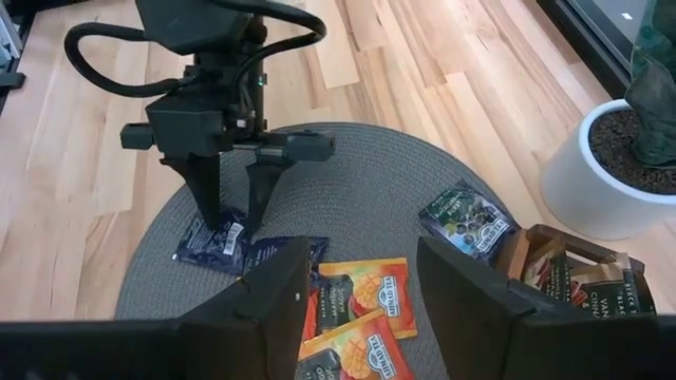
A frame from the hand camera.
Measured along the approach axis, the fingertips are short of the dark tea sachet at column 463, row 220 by 18.2 centimeters.
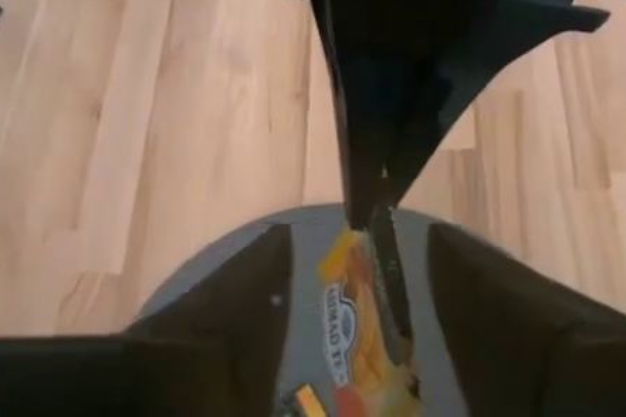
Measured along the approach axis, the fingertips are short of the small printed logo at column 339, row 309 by 2.4 centimeters.
